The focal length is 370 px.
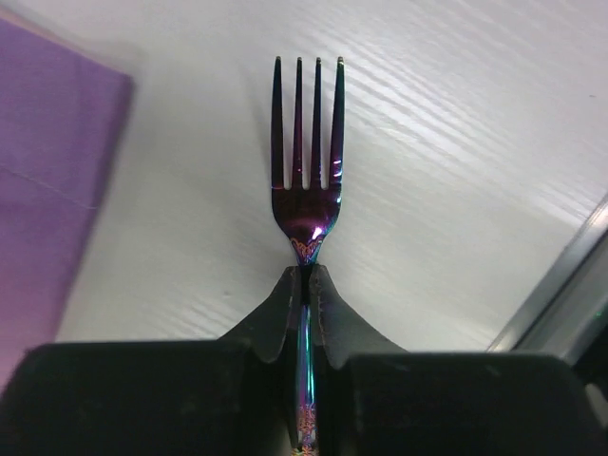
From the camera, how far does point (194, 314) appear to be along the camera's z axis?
14.4 cm

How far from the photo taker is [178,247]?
0.136 metres

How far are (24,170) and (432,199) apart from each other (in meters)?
0.140

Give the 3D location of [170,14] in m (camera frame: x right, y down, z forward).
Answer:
(-0.043, -0.067, 0.115)

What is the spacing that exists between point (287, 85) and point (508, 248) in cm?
10.3

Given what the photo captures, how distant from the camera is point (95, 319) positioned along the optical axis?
0.468 feet

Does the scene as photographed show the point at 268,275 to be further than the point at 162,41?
Yes

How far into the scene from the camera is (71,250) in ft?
0.419

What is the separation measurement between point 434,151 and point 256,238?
71mm

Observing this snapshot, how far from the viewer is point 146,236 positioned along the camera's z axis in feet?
0.441

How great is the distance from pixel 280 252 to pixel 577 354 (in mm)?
133

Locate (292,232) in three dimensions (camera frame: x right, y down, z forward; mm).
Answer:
(-6, 1, 126)

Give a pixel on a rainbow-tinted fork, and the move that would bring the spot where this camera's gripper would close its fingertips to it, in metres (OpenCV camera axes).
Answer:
[307,205], offset (-0.001, -0.027, -0.024)

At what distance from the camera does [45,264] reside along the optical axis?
0.129 meters

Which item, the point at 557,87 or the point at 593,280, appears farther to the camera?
the point at 593,280

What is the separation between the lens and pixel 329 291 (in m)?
0.115

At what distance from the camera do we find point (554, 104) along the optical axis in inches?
5.07
